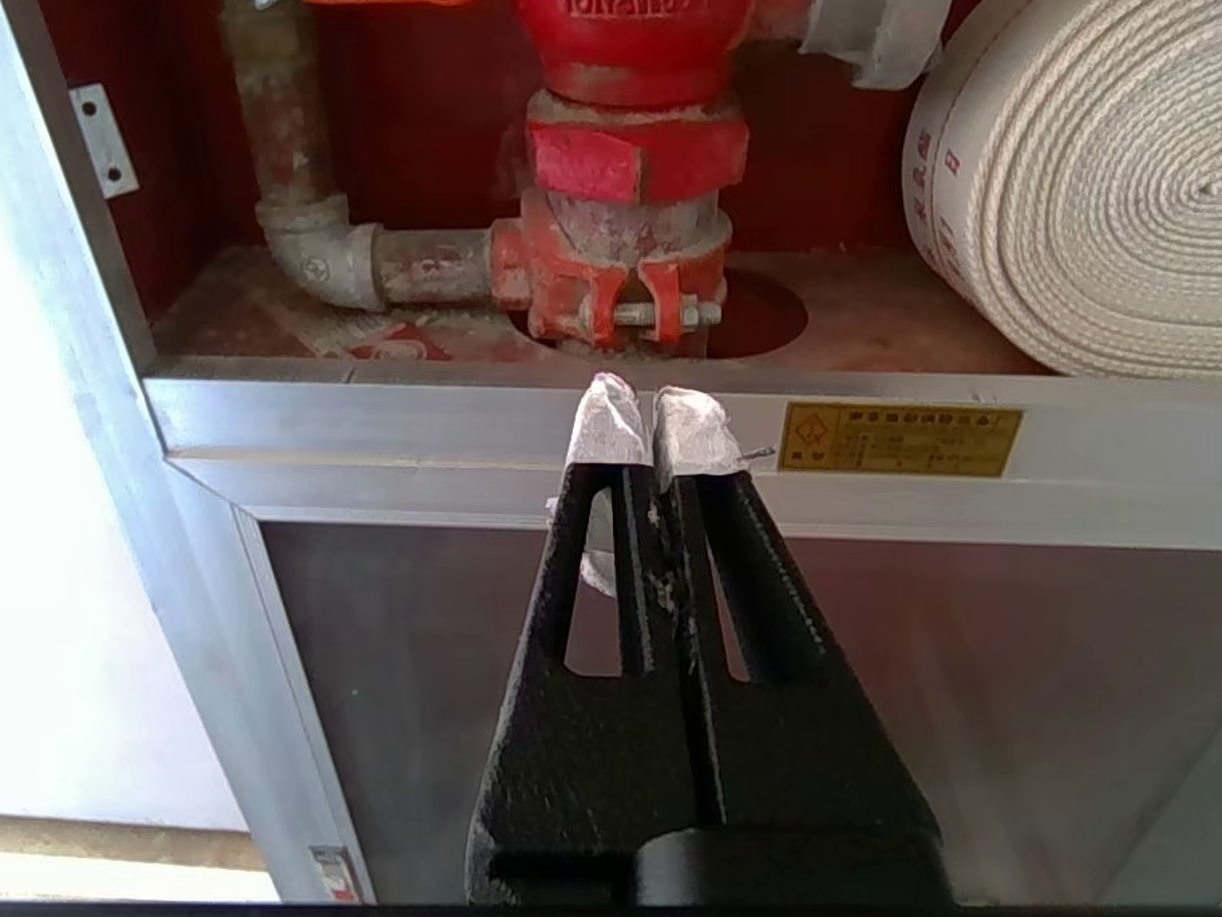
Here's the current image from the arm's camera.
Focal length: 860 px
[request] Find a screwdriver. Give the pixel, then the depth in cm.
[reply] screwdriver not visible
[request] Find the yellow label and give the pixel.
[reply] (898, 439)
[request] Locate the valve and estimate the distance from the camera (cm).
[reply] (632, 162), 33.1cm
